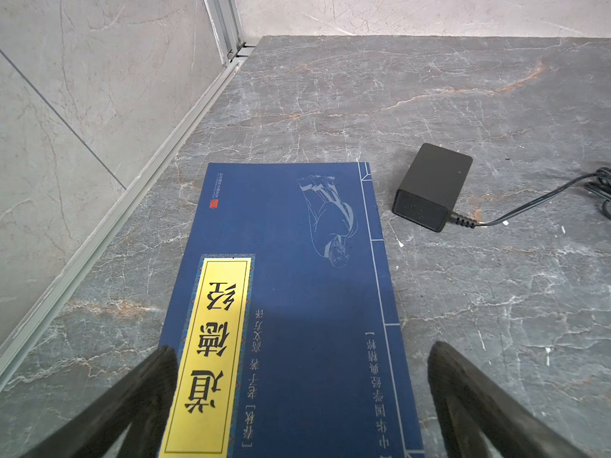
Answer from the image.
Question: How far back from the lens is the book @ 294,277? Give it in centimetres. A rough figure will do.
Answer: around 15 cm

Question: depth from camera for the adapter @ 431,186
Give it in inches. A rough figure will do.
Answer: around 6 in

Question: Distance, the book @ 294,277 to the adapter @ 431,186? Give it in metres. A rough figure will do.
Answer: around 0.10 m

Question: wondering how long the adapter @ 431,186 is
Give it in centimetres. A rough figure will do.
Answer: around 5 cm

